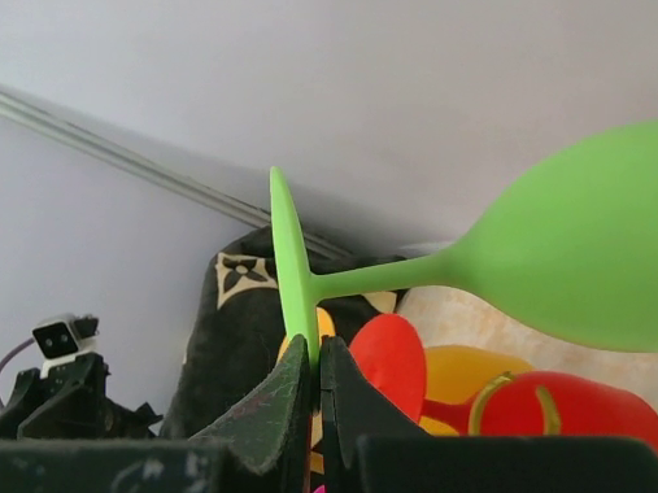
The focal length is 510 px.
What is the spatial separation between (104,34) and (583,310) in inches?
21.45

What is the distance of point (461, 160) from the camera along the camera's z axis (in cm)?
52.3

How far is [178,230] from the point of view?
974 millimetres

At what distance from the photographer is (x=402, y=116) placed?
0.48 m

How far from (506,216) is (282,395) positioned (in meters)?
0.09

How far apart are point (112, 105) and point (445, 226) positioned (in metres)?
0.50

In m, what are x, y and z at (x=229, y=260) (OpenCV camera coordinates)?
(-0.176, 0.025, 0.902)

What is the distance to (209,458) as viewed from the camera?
0.107 feet

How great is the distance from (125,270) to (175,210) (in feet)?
0.47

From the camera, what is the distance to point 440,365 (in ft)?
1.08

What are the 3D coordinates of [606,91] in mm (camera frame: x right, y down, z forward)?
(189, -105, 347)

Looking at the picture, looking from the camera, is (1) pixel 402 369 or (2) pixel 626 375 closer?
(1) pixel 402 369

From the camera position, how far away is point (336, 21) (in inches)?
14.97

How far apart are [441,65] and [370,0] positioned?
0.08 meters

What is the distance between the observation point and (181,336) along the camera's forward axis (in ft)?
3.18

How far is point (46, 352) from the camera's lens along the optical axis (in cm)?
54.4

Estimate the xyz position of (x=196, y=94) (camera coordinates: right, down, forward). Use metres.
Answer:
(-0.152, -0.174, 0.593)

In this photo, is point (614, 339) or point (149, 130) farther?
point (149, 130)

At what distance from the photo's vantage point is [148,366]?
37.13 inches

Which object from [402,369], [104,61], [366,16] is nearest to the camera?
[402,369]

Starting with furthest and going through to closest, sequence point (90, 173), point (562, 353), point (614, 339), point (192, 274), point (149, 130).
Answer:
point (192, 274) → point (90, 173) → point (149, 130) → point (562, 353) → point (614, 339)

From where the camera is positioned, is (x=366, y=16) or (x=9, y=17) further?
(x=9, y=17)

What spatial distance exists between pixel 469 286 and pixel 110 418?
49.5 centimetres
